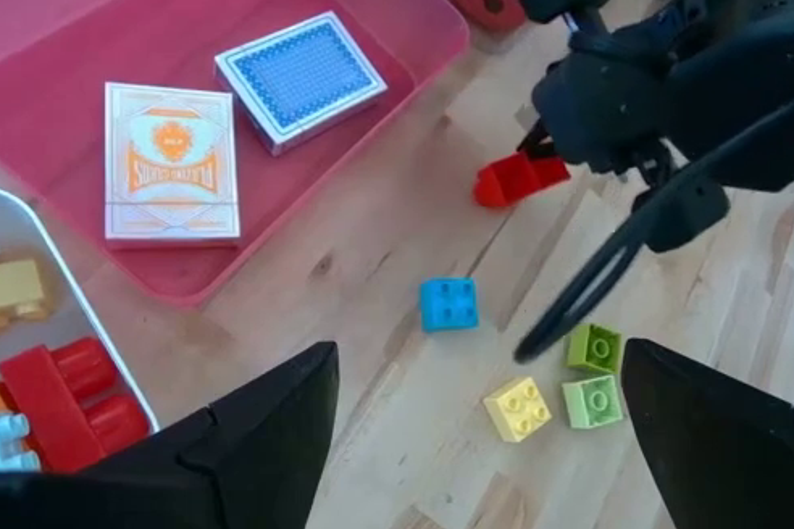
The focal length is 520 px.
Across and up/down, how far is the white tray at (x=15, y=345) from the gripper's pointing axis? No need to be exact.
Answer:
22cm to the left and 7cm down
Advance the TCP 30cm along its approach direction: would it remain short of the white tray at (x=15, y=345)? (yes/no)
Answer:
No
